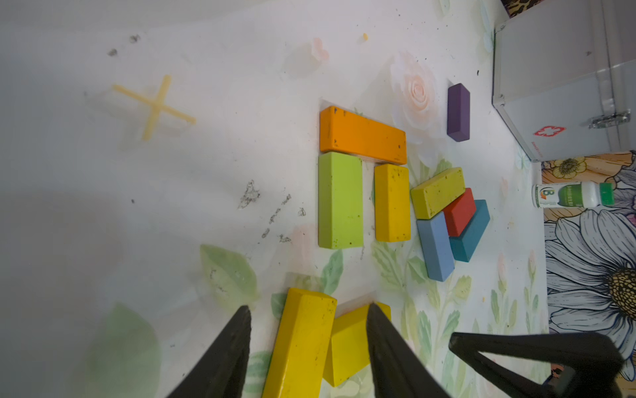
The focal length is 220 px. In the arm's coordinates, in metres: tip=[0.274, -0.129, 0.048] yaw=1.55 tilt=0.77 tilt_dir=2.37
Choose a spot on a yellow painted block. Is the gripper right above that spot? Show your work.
Yellow painted block: pixel (299, 355)
Going straight down, the gripper lands at: (269, 288)
Gap right in the image ~ 0.013 m
Gap up in the image ~ -0.033 m
Image right, in the arm's axes = (cos(yaw), sin(yaw)) = (cos(1.55), sin(1.55)) = (0.021, 1.000)
Image up, in the arm's axes = (-sin(yaw), cos(yaw)) = (-1.000, 0.021)
Move = gap right * image right + gap up * image up = 0.013 * (0.021, 1.000) + (-0.033) * (-1.000, 0.021) = (0.033, 0.012) m
Target = tip + move = (0.274, -0.129) + (0.033, 0.012) = (0.307, -0.117) m
Distance to move = sqrt(0.033**2 + 0.012**2) = 0.035 m
Lined up (within 0.02 m)? 0.035 >= 0.02, so no
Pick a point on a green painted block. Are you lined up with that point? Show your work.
Green painted block: pixel (341, 232)
Going straight down, the gripper lands at: (269, 288)
Gap right in the image ~ 0.044 m
Gap up in the image ~ 0.029 m
Image right, in the arm's axes = (cos(yaw), sin(yaw)) = (cos(1.55), sin(1.55)) = (0.021, 1.000)
Image up, in the arm's axes = (-sin(yaw), cos(yaw)) = (-1.000, 0.021)
Move = gap right * image right + gap up * image up = 0.044 * (0.021, 1.000) + 0.029 * (-1.000, 0.021) = (-0.028, 0.045) m
Target = tip + move = (0.274, -0.129) + (-0.028, 0.045) = (0.246, -0.084) m
Distance to move = sqrt((-0.028)**2 + 0.045**2) = 0.053 m
Lined up (within 0.02 m)? 0.053 >= 0.02, so no
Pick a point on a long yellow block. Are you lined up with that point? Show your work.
Long yellow block: pixel (438, 191)
Going straight down, the gripper lands at: (269, 288)
Gap right in the image ~ 0.179 m
Gap up in the image ~ 0.060 m
Image right, in the arm's axes = (cos(yaw), sin(yaw)) = (cos(1.55), sin(1.55)) = (0.021, 1.000)
Image up, in the arm's axes = (-sin(yaw), cos(yaw)) = (-1.000, 0.021)
Move = gap right * image right + gap up * image up = 0.179 * (0.021, 1.000) + 0.060 * (-1.000, 0.021) = (-0.056, 0.180) m
Target = tip + move = (0.274, -0.129) + (-0.056, 0.180) = (0.218, 0.051) m
Distance to move = sqrt((-0.056)**2 + 0.180**2) = 0.189 m
Lined up (within 0.02 m)? 0.189 >= 0.02, so no
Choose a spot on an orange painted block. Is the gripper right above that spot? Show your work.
Orange painted block: pixel (352, 134)
Going straight down, the gripper lands at: (269, 288)
Gap right in the image ~ 0.058 m
Gap up in the image ~ 0.093 m
Image right, in the arm's axes = (cos(yaw), sin(yaw)) = (cos(1.55), sin(1.55)) = (0.021, 1.000)
Image up, in the arm's axes = (-sin(yaw), cos(yaw)) = (-1.000, 0.021)
Move = gap right * image right + gap up * image up = 0.058 * (0.021, 1.000) + 0.093 * (-1.000, 0.021) = (-0.092, 0.060) m
Target = tip + move = (0.274, -0.129) + (-0.092, 0.060) = (0.182, -0.069) m
Distance to move = sqrt((-0.092)**2 + 0.060**2) = 0.110 m
Lined up (within 0.02 m)? 0.110 >= 0.02, so no
